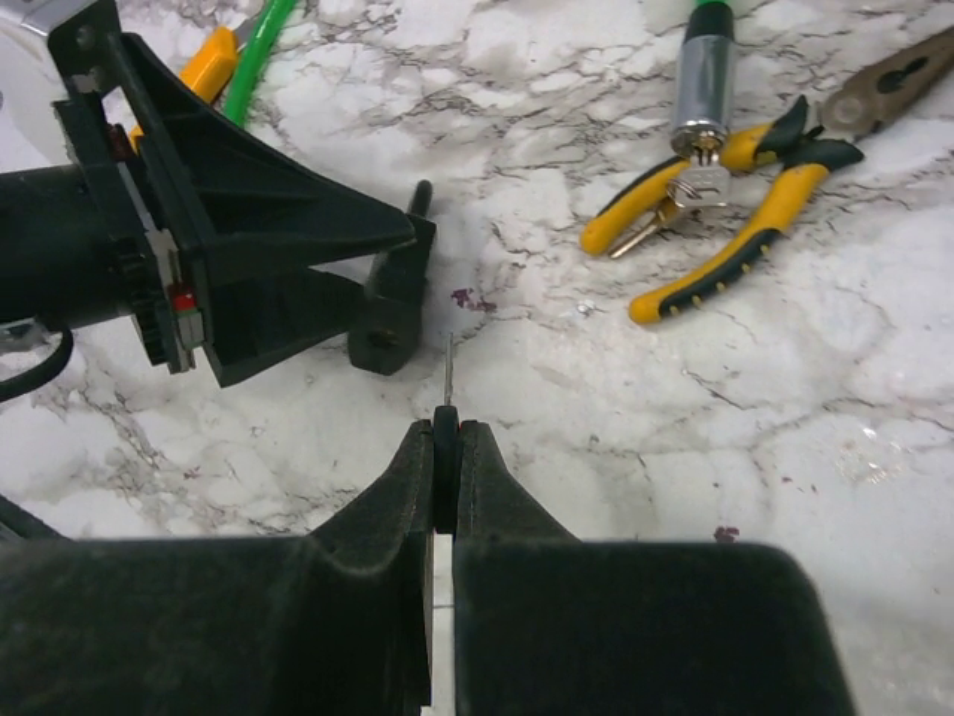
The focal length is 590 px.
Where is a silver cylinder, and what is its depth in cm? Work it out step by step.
Position in the image: (707, 58)
Edges: (698, 142), (711, 34)
Apparent span = sqrt((711 - 698)**2 + (142 - 34)**2) = 109 px
Physical span ~ 4.1 cm
Distance from the camera = focal length * physical span / apparent span = 590 * 4.1 / 109 = 22.2 cm
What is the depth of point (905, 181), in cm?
20.5
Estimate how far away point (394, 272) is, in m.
0.239
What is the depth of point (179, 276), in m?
0.188
